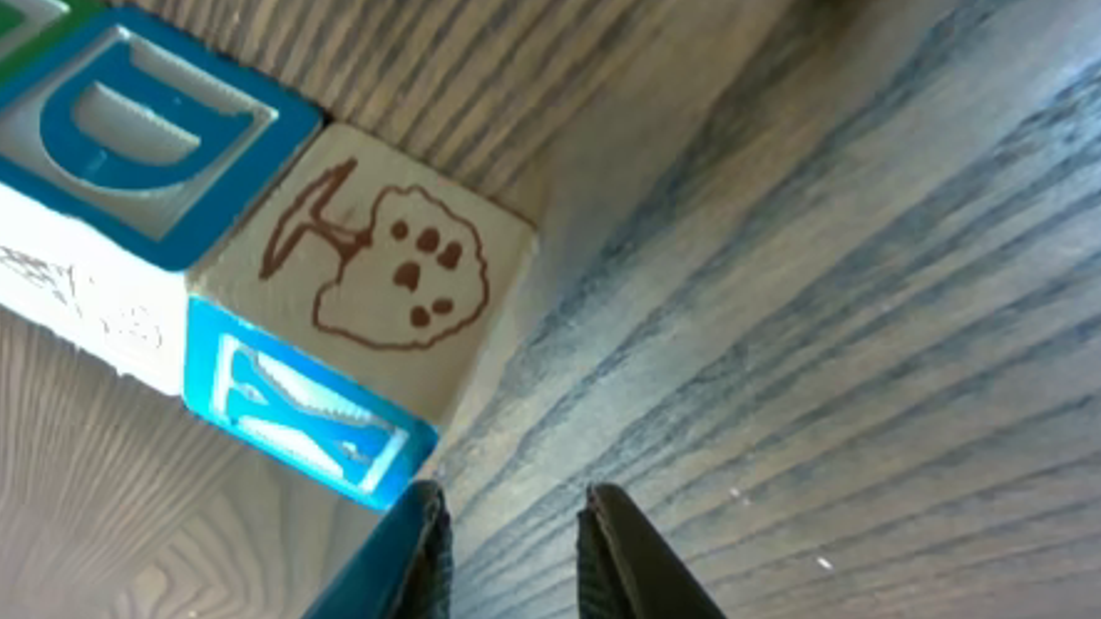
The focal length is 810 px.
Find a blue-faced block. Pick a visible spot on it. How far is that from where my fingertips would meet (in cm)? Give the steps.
Where the fingertips would meet: pixel (508, 529), depth ≈ 9.5 cm
Blue-faced block: pixel (137, 137), depth ≈ 9.0 cm
Ahead = object depth − fingertip depth = 9.0 − 9.5 = -0.5 cm
Right of the fingertips ≈ -4.1 cm
Down from the fingertips ≈ -4.5 cm
Total distance = √(ahead² + right² + down²) = √((-0.5)² + (-4.1)² + (-4.5)²) = 6.1 cm
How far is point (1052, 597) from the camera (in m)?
0.114
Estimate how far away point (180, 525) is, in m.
0.255
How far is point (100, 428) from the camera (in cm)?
22.0
